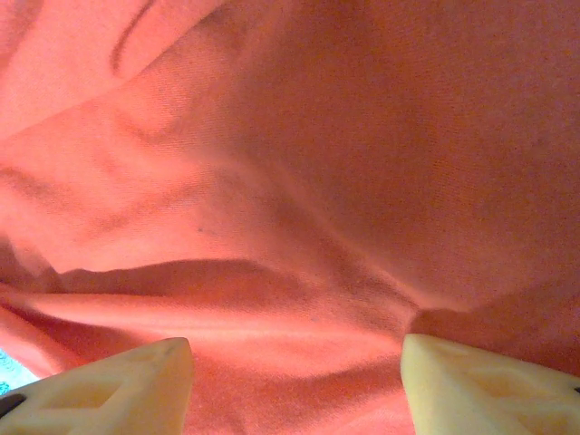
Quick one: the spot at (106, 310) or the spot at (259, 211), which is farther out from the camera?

the spot at (106, 310)

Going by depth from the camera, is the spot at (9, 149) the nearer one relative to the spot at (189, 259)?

no

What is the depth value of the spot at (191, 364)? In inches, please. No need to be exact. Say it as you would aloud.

four inches

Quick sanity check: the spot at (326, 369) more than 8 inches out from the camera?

no

